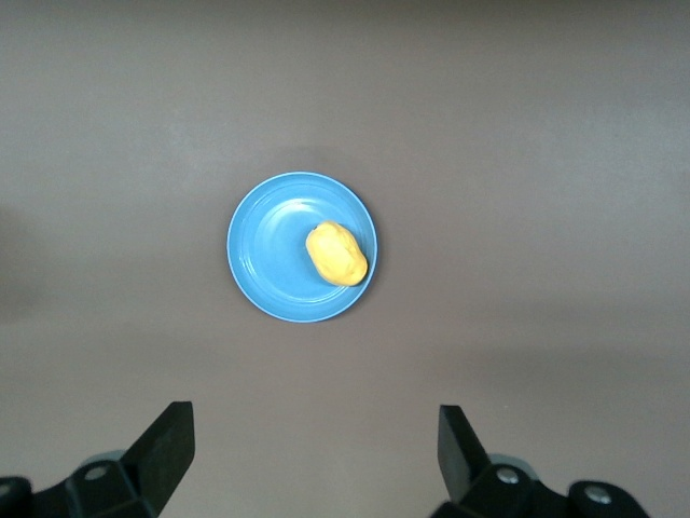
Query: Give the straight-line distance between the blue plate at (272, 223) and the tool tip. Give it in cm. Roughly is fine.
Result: about 42 centimeters
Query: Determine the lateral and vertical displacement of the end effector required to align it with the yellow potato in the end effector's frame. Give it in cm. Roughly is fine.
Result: 0 centimeters right, 2 centimeters up
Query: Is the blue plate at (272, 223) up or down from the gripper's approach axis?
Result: up
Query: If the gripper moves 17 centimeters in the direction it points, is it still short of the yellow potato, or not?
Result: yes
